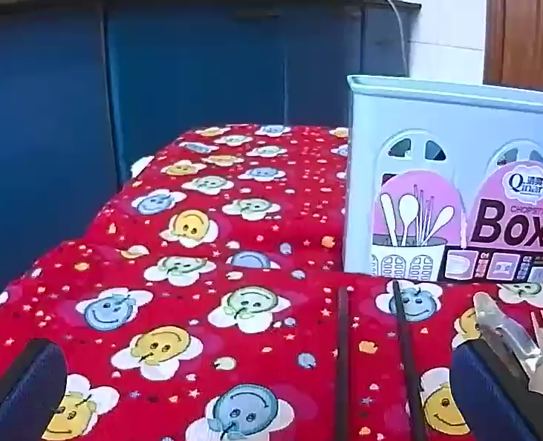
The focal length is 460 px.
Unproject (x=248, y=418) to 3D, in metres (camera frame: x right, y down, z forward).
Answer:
(-0.009, 0.078, 0.170)

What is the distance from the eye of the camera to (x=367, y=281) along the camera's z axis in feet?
0.838

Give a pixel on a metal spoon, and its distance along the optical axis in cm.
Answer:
(532,355), 18.2 cm

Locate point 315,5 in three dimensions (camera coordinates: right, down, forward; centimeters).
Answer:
(11.1, -53.6, 105.6)

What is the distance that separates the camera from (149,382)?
185 mm

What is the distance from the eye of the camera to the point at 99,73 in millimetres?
671

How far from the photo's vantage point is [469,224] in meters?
0.240

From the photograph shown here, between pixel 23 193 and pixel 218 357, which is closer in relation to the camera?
pixel 218 357

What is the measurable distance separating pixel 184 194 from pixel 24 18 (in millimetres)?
427

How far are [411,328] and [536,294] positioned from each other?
0.289ft

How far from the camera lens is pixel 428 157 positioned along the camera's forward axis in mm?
232

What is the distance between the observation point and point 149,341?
8.25 inches

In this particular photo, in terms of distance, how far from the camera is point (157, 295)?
24.3 centimetres

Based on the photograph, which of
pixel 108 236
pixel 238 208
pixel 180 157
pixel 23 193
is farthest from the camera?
pixel 23 193

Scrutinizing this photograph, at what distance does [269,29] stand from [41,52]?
1.734 feet

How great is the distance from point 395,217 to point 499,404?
174 millimetres

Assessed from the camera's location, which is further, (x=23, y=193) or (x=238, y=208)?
(x=23, y=193)

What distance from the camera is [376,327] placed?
0.220 meters
